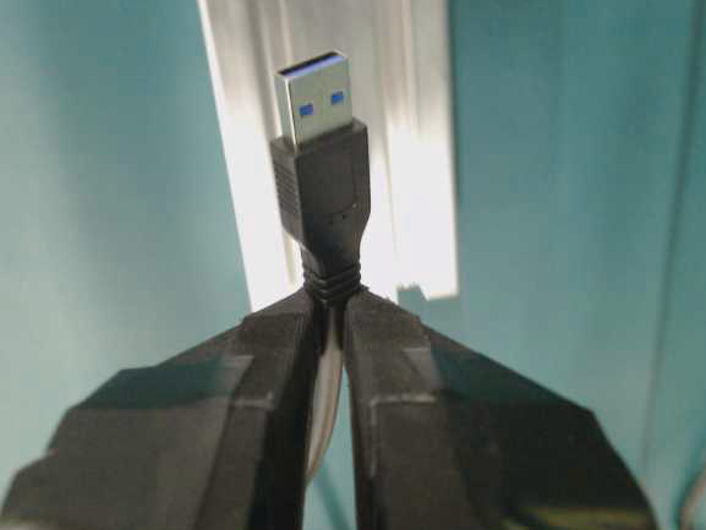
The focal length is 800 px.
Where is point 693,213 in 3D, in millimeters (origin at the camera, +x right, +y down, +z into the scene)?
(118, -18, 276)

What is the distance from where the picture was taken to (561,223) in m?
0.27

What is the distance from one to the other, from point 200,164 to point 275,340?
0.13m

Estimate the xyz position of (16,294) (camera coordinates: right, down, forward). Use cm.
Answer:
(-9.9, 0.9, 23.3)

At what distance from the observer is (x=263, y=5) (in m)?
0.21

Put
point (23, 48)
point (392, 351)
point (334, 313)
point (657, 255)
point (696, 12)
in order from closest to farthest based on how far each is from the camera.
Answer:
point (392, 351) < point (334, 313) < point (23, 48) < point (696, 12) < point (657, 255)

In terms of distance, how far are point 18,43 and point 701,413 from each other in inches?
11.04

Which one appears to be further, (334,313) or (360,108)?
(360,108)

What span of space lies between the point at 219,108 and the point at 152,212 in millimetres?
37

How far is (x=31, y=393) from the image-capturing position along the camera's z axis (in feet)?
0.82

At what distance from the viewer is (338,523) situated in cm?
30.6

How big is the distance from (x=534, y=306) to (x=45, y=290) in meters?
0.16

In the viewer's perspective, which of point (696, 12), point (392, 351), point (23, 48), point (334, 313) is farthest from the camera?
point (696, 12)

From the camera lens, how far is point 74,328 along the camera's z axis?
242 mm

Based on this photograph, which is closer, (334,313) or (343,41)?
(334,313)

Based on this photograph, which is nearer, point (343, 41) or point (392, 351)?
point (392, 351)

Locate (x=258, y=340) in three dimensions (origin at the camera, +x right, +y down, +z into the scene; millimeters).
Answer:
(-13, 11, 110)

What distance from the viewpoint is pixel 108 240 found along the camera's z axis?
233mm

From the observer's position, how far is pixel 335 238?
0.493 feet

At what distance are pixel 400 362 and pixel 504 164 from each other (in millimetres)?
167

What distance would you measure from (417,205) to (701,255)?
111mm

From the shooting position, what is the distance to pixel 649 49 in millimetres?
245

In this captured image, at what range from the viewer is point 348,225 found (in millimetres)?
150
